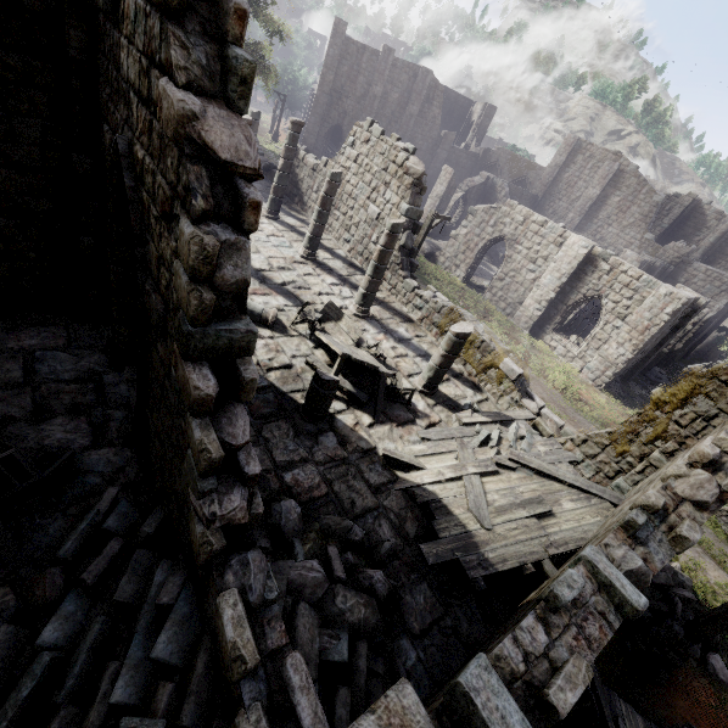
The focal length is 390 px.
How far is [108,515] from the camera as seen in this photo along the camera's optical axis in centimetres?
543

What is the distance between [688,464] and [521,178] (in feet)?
142

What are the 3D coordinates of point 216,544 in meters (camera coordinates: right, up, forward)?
(-1.48, -1.81, 3.93)

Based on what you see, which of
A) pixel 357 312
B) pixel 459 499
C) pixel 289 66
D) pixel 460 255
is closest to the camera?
pixel 459 499

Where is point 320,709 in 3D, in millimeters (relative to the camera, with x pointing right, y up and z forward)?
(-393, -3125, 3592)

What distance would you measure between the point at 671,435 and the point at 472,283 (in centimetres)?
2052

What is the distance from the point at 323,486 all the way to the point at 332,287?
8.29 meters

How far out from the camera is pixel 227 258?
366cm

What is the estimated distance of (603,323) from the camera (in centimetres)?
2057

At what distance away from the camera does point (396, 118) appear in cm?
4122

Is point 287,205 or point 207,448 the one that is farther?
point 287,205

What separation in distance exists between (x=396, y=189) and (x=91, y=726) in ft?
49.7

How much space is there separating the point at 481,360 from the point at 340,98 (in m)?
39.0

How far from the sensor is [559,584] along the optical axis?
14.9 ft

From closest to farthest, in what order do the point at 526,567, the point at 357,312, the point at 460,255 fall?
the point at 526,567 → the point at 357,312 → the point at 460,255

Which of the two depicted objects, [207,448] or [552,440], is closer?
[207,448]

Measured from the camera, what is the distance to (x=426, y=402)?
35.2ft

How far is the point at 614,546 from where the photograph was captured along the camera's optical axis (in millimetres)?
5900

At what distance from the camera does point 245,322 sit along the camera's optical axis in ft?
13.6

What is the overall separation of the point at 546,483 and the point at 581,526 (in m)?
1.10

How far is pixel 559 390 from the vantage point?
18.9 meters

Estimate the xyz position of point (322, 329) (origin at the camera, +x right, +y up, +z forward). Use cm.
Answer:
(-124, 103, 1142)

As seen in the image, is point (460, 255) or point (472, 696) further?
point (460, 255)
